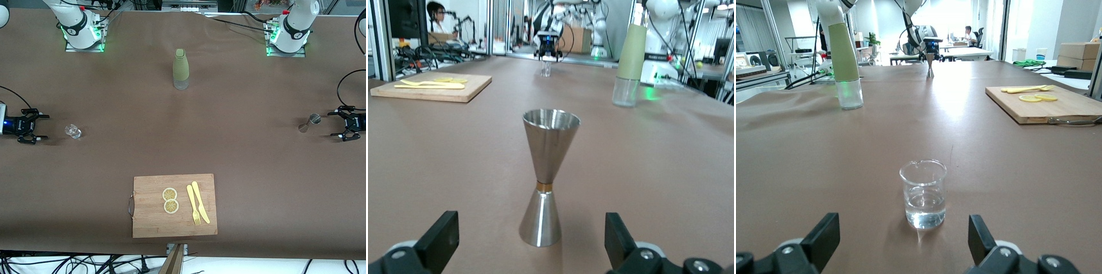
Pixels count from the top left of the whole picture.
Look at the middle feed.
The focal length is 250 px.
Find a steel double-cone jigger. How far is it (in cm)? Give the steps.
Pixel: (547, 174)
Edges: (548, 246), (552, 109)
Apparent span = √((552 − 548)² + (246 − 109)²) = 137 px
Real span ≈ 12.1 cm
Distance from the camera = focal length × real span / apparent span = 250 × 12.1 / 137 = 22.1 cm
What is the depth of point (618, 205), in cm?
28.4
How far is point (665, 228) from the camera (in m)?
0.253
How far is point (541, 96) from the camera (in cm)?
77.7
